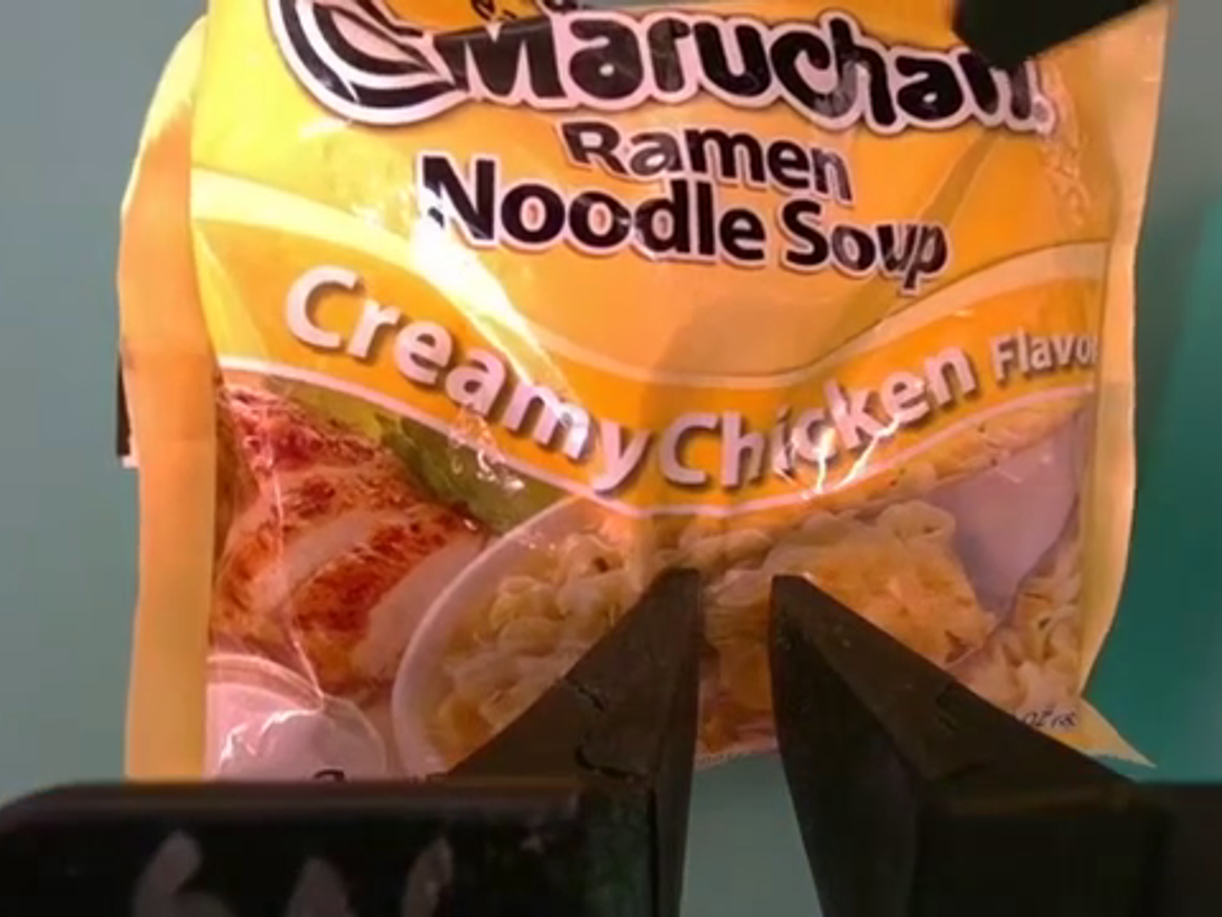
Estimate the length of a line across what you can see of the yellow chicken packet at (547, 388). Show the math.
Actual size ~ 13.2 cm
Opposite edges: (128, 388), (1131, 388)
Size in pixels = 1131 - 128 = 1003 px
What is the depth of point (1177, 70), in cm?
13.6
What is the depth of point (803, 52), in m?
0.099
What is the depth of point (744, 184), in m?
0.098
